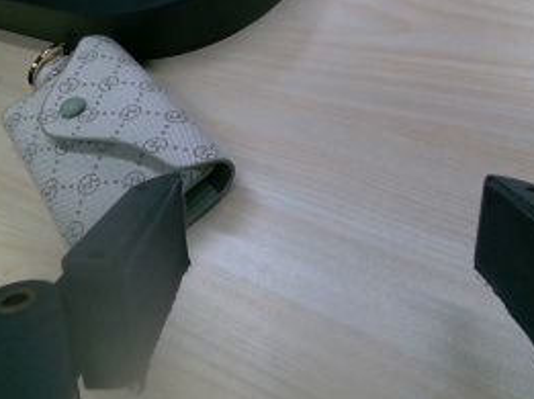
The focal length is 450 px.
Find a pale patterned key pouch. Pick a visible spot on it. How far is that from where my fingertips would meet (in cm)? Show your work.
Where the fingertips would meet: at (327, 199), depth ≈ 11.2 cm
Pale patterned key pouch: at (103, 136), depth ≈ 16.5 cm
Ahead = object depth − fingertip depth = 16.5 − 11.2 = 5.3 cm
Right of the fingertips ≈ -7.9 cm
Down from the fingertips ≈ -2.0 cm
Distance = √(ahead² + right² + down²) = √(5.3² + (-7.9)² + (-2.0)²) = 9.7 cm
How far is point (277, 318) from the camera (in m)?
0.146
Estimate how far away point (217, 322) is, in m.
0.149
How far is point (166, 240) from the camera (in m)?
0.087
